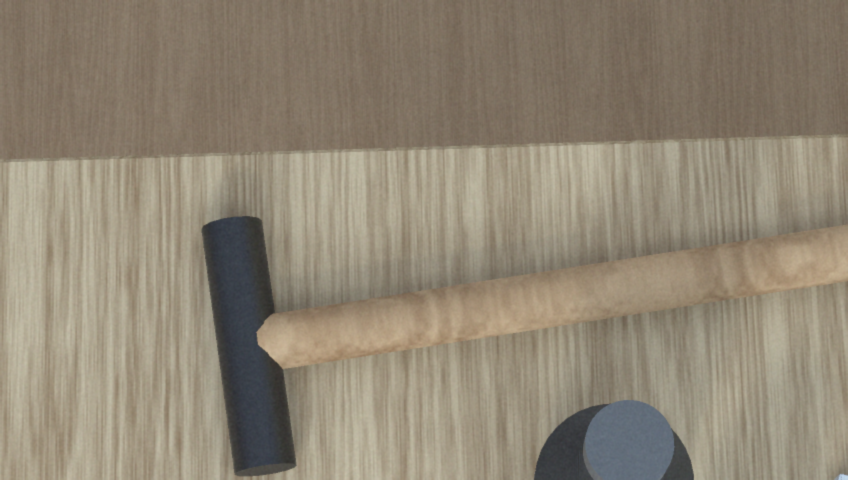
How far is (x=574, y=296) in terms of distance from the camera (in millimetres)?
1023

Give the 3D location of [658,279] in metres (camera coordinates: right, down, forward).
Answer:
(0.101, 0.017, 1.023)

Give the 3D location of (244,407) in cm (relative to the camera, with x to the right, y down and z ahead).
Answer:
(-7.7, 7.2, 101.4)

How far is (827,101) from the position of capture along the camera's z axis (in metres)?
1.961

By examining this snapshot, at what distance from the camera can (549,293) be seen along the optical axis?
1.023 meters

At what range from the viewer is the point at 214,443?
1.036 meters

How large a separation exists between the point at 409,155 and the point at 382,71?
91.6 centimetres

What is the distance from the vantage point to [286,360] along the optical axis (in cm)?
102.4

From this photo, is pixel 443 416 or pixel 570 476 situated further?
pixel 443 416

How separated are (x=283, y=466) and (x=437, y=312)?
0.306 feet

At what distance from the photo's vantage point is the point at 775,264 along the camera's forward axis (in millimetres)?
1024

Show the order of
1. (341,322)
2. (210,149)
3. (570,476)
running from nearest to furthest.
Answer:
1. (570,476)
2. (341,322)
3. (210,149)

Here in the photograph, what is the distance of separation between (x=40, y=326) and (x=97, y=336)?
0.026 metres

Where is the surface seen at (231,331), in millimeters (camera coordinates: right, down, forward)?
(-83, 39, 1022)

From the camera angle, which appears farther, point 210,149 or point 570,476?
point 210,149

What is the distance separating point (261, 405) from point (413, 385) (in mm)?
71

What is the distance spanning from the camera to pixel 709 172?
3.480ft

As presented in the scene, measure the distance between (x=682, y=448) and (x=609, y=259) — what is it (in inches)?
7.08

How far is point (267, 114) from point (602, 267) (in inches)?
38.18

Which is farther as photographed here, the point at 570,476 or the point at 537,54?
the point at 537,54

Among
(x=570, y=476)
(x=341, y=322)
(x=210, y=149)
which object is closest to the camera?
(x=570, y=476)

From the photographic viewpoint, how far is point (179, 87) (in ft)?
6.483

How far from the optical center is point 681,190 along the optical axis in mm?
1059
